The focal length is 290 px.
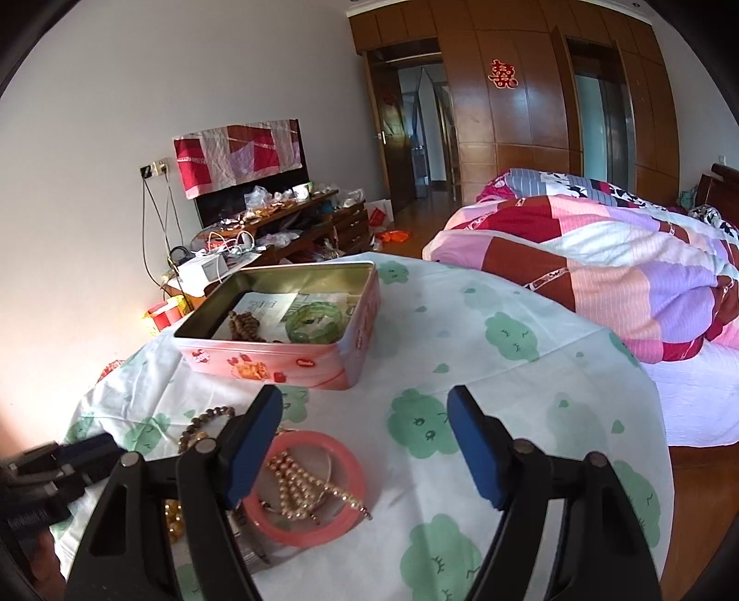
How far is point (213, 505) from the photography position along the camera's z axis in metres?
0.05

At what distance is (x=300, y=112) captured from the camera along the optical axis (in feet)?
5.85

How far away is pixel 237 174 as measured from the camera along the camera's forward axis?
52.65 inches

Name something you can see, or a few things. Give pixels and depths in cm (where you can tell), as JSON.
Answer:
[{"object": "pink bangle", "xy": [307, 486]}, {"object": "pink tin", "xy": [296, 324], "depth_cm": 29.7}]

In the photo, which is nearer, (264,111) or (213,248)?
(213,248)

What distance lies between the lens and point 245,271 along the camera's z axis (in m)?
0.36

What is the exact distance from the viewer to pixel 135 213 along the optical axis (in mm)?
1022

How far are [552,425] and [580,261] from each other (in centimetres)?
44.6

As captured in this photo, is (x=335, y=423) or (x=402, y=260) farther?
(x=402, y=260)

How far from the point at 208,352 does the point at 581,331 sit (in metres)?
0.35

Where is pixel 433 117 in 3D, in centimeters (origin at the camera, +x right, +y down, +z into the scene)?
(100.4, -274.0, 312.3)

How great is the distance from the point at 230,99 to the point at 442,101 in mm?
2934

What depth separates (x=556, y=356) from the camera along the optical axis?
0.19 m

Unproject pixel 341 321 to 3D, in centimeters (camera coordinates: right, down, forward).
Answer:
(-1.9, 0.6, 28.4)

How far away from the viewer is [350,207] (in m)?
1.88

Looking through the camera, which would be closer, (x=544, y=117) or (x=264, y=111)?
(x=264, y=111)

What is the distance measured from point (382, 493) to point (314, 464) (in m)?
0.05

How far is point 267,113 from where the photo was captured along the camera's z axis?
5.048 ft
